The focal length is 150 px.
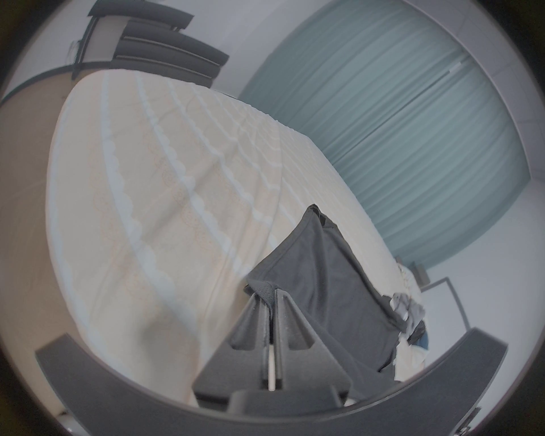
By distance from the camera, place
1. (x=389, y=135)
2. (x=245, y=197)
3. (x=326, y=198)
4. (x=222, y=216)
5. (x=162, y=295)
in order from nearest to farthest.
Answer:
(x=162, y=295), (x=222, y=216), (x=245, y=197), (x=326, y=198), (x=389, y=135)

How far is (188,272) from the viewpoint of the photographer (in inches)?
4.52

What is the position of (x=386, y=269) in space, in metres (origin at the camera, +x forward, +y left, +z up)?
(0.656, -0.633, -0.285)

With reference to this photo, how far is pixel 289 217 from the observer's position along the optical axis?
26.8cm

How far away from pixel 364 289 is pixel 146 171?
487 mm

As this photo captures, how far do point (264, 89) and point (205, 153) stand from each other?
198.5cm

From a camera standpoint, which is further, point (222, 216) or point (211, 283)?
point (222, 216)

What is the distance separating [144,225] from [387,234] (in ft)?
6.07

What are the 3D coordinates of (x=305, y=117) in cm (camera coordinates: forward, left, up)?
(138.3, -36.9, 109.0)

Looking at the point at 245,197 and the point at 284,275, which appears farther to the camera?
the point at 245,197

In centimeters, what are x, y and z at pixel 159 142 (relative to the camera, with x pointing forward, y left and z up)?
(15.5, 15.3, 10.3)

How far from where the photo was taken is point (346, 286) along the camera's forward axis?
268mm

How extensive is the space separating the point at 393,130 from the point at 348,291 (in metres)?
1.58

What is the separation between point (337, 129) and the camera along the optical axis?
127.4cm

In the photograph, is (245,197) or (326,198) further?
(326,198)

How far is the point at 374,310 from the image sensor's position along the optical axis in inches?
11.76

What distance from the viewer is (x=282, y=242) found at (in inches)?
8.56

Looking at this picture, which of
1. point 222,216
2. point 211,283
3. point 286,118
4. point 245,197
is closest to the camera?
point 211,283

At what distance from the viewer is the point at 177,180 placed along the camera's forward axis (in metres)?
0.15

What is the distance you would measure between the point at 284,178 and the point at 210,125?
0.662 ft

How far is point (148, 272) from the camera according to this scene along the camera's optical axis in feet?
0.30

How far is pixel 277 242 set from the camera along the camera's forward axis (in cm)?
21.0

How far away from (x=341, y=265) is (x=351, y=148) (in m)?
1.41
